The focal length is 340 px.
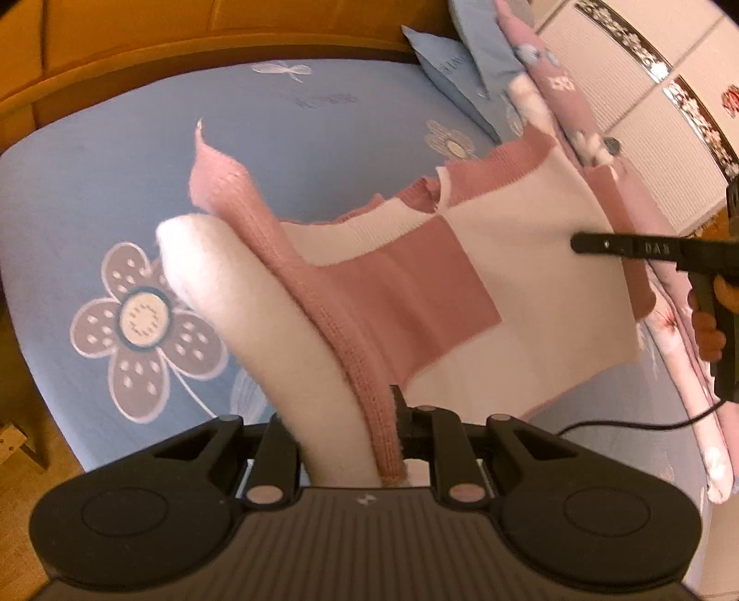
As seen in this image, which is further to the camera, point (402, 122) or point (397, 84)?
point (397, 84)

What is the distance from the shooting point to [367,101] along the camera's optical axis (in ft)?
1.770

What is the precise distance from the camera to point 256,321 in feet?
0.268

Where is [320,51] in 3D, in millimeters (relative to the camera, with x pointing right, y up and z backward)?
(-90, 506, -532)

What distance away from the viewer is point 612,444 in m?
0.416

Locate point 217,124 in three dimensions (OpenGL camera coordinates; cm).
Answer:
(-18.7, 23.1, -35.7)

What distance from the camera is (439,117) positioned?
63.6 centimetres

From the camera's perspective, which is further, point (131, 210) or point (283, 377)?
point (131, 210)

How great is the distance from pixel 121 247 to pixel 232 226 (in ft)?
0.796

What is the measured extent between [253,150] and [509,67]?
2.136 ft

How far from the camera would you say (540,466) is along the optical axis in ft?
0.199

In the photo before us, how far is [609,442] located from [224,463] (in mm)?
576

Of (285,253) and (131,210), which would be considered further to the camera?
(131,210)

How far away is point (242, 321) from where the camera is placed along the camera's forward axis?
81 mm

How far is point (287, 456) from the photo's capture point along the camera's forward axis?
0.070m

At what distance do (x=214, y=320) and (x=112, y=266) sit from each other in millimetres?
241

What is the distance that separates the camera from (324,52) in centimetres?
53.9
